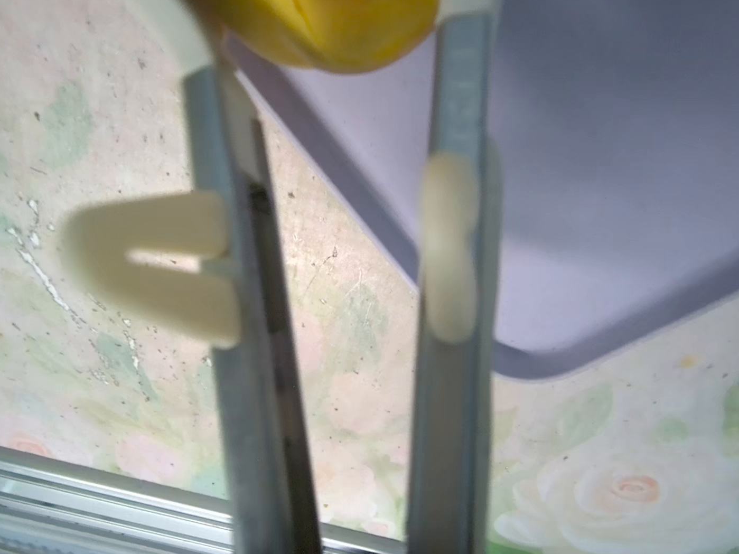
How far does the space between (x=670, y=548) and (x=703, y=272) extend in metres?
0.217

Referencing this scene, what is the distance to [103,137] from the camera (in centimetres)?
13.2

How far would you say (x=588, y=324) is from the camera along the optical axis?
0.164m

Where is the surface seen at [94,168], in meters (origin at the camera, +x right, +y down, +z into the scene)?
(-0.111, -0.041, 0.138)

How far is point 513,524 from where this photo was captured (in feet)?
0.804

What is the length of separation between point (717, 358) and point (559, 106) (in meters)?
0.142

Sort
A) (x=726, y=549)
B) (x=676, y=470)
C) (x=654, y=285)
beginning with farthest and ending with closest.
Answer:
(x=726, y=549) > (x=676, y=470) > (x=654, y=285)

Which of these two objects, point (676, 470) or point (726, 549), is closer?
point (676, 470)

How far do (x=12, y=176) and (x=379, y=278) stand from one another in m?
0.158

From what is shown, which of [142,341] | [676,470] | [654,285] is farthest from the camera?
[676,470]

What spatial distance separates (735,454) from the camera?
0.206 meters

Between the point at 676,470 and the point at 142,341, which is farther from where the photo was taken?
the point at 676,470

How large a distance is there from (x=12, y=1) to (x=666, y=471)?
361 millimetres

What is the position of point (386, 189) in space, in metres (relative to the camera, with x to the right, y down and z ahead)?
(0.006, -0.031, 0.137)

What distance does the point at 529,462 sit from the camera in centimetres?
21.4

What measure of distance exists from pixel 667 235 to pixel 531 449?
0.128 m

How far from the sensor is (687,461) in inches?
8.25

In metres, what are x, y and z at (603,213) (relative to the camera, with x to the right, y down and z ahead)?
(0.087, -0.022, 0.138)

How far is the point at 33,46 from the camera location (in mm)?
118

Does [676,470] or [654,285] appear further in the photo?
[676,470]

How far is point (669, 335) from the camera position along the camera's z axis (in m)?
0.169

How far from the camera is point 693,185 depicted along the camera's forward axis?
133mm

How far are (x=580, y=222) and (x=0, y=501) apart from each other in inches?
16.57
